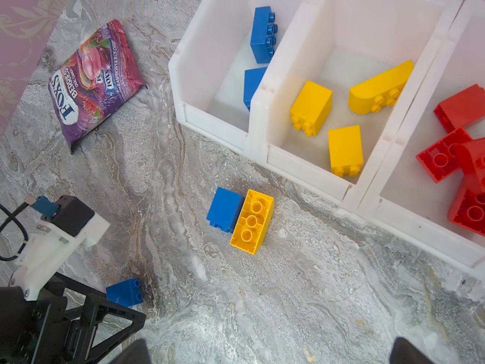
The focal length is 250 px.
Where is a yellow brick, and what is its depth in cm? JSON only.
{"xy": [252, 222], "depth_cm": 28.4}
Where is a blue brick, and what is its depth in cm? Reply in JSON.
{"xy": [224, 209], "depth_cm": 27.9}
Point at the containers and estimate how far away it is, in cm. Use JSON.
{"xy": [259, 113], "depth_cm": 23.9}
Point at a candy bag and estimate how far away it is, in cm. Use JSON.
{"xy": [96, 83], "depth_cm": 35.7}
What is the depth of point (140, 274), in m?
0.33
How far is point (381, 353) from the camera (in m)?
0.25
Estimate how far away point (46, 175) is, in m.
0.40
